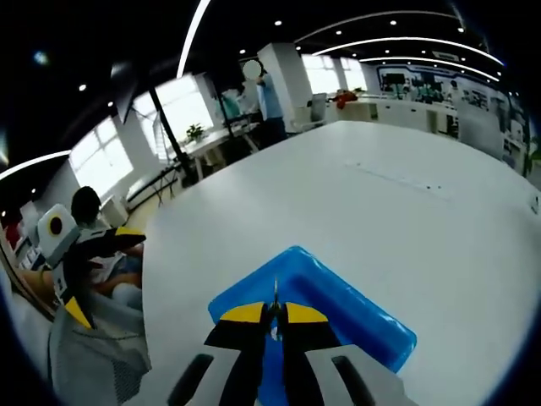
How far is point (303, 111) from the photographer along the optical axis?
272.1 cm

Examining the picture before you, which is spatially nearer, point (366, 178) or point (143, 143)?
point (366, 178)

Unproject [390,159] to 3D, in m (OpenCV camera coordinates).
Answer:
(0.332, -0.159, 0.409)

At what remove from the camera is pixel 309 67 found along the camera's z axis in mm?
3608

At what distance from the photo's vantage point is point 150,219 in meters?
0.543

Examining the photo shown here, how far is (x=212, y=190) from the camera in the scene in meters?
0.552

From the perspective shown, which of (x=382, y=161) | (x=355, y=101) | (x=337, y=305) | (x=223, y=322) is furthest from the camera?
(x=355, y=101)

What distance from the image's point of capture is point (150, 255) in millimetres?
363

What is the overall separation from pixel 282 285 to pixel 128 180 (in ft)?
14.793

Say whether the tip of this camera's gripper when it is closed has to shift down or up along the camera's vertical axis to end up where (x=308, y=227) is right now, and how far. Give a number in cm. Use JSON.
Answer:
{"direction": "up", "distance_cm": 4.2}

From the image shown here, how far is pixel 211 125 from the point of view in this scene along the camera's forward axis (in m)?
3.690

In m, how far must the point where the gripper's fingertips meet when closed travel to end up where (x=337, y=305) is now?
0.084

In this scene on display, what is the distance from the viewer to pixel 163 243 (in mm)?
386

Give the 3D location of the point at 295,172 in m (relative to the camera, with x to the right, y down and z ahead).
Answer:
(0.062, -0.117, 0.480)

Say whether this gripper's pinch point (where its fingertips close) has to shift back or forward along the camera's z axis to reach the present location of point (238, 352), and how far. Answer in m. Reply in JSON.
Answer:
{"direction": "back", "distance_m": 0.075}

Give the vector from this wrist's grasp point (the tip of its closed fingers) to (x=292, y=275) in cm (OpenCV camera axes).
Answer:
(2.0, 1.0, 8.2)

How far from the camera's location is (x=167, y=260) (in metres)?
0.326

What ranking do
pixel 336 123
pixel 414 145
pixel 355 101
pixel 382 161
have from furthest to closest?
pixel 355 101
pixel 336 123
pixel 414 145
pixel 382 161

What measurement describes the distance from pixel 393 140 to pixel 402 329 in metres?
0.659

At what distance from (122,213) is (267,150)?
12.660 feet

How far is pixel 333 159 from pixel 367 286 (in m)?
0.401

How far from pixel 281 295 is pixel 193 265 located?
18.0 centimetres

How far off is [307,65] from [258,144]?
11.875 ft

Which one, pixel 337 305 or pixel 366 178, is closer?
pixel 337 305

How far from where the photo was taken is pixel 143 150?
3067 millimetres

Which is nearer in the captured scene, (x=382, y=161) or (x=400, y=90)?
(x=382, y=161)

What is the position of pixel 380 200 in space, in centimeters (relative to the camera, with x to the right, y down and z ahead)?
(20.4, -2.8, 29.3)
